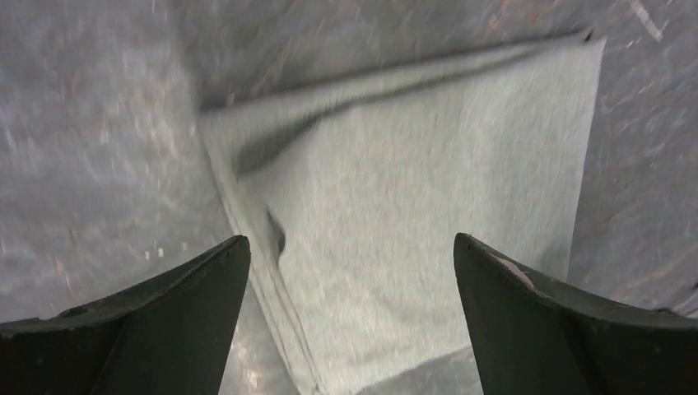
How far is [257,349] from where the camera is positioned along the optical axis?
263 millimetres

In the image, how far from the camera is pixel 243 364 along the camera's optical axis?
0.266 m

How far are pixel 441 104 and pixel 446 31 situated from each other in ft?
0.134

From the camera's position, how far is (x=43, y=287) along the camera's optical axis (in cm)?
19.7

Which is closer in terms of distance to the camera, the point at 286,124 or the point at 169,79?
the point at 169,79

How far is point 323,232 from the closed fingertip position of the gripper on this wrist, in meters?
0.088

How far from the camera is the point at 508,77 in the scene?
22.5 centimetres

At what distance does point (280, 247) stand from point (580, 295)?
0.178 metres

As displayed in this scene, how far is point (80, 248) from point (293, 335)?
14.9 centimetres

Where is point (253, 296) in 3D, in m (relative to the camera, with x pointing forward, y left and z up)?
(0.242, 0.069, -0.067)

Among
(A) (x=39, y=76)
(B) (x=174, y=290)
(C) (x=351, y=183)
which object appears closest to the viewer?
(B) (x=174, y=290)

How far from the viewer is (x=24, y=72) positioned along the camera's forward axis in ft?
0.506

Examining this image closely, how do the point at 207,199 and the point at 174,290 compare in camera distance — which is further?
the point at 207,199

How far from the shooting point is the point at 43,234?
0.607 feet

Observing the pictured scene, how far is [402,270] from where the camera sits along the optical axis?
27.0cm

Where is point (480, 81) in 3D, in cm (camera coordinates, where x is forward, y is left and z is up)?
(22.1, -7.8, 7.3)

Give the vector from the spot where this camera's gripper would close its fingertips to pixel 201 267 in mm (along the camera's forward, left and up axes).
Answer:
(-42, 44, -2)

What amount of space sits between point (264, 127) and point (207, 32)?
0.053 metres

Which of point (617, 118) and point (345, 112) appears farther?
point (617, 118)

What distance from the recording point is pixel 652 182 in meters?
0.314

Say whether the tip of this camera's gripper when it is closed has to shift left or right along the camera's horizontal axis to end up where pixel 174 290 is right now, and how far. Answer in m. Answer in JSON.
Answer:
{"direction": "left", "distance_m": 0.044}

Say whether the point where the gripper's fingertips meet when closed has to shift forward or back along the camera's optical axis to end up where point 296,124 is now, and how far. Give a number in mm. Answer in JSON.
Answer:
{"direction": "forward", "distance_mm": 50}

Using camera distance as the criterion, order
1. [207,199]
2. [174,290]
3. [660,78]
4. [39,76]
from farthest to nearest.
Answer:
[660,78], [207,199], [39,76], [174,290]

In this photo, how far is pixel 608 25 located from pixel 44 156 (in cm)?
33.6

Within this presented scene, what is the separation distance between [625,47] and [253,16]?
9.69 inches

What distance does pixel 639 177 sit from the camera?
1.005ft

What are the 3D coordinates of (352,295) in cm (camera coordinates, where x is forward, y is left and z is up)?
(26.7, 0.2, -7.2)
